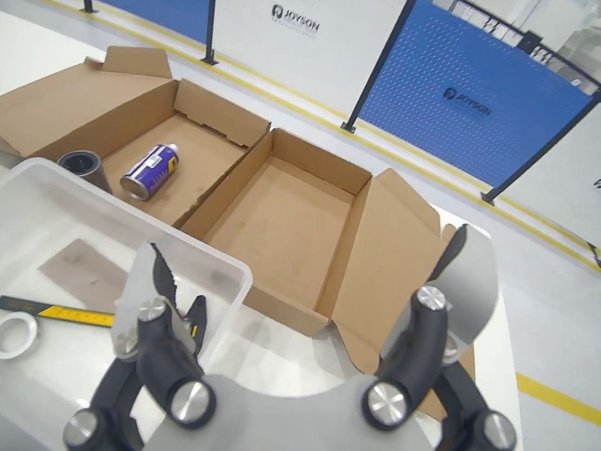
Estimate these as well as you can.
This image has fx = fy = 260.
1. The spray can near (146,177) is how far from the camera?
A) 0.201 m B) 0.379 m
B) 0.379 m
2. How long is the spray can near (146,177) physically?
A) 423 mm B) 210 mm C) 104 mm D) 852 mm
C) 104 mm
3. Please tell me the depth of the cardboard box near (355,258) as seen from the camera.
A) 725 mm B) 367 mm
B) 367 mm
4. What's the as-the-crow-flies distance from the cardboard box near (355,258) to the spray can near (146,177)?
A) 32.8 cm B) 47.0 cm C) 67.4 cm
A) 32.8 cm
